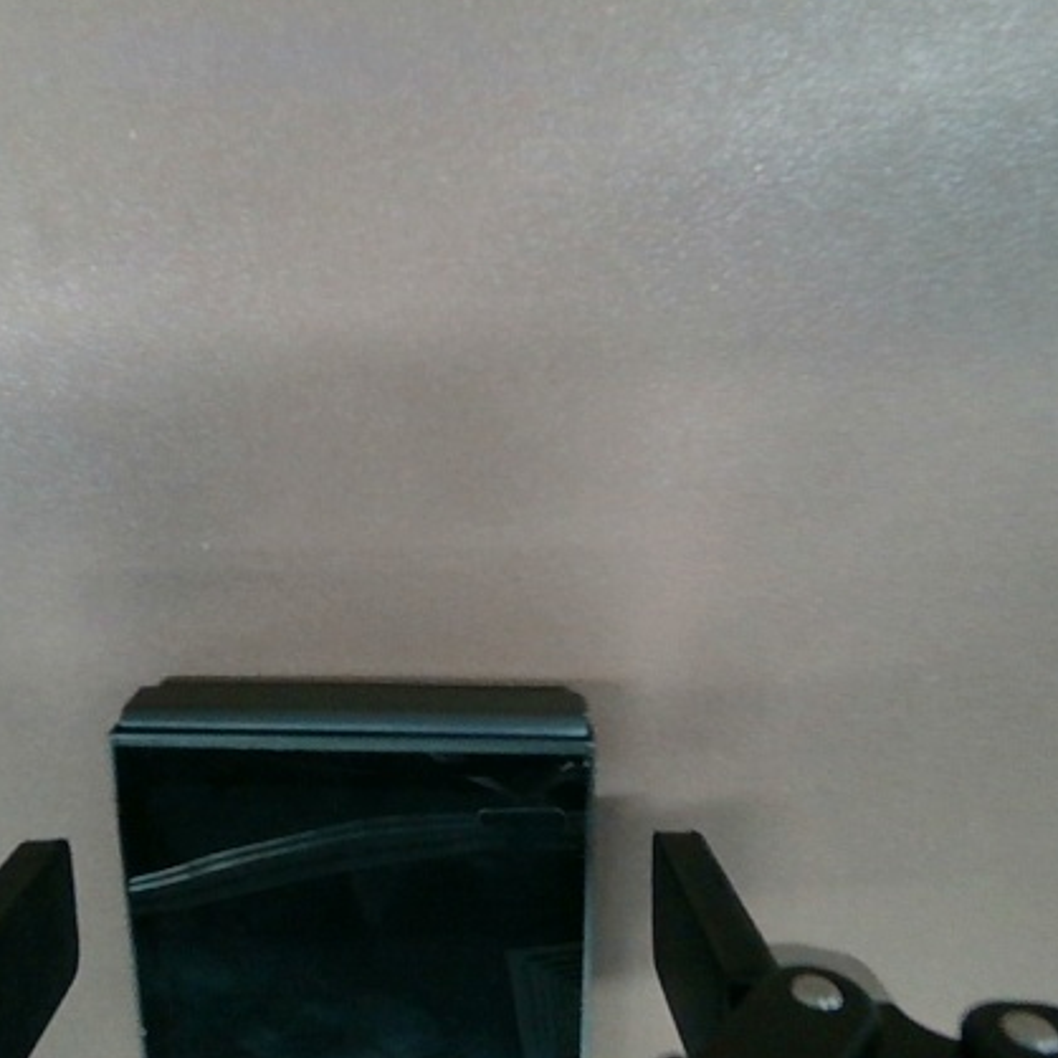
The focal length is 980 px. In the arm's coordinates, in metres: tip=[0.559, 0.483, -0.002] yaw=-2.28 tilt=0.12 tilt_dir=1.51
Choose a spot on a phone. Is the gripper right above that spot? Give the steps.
Phone: at (353, 902)
Where the gripper would land: (364, 854)
Error right in the image ~ 0.002 m
Error up in the image ~ 0.004 m
Image right, in the arm's axes = (cos(yaw), sin(yaw)) = (cos(-2.28), sin(-2.28)) = (-0.651, -0.759)
Image up, in the arm's axes = (-sin(yaw), cos(yaw)) = (0.759, -0.651)
Move = error right * image right + error up * image up = 0.002 * (-0.651, -0.759) + 0.004 * (0.759, -0.651) = (0.002, -0.004) m
Goal = tip + move = (0.559, 0.483) + (0.002, -0.004) = (0.561, 0.479) m
Distance to move = sqrt(0.002**2 + (-0.004)**2) = 0.004 m
Lined up (within 0.02 m)? 0.004 < 0.02, so yes
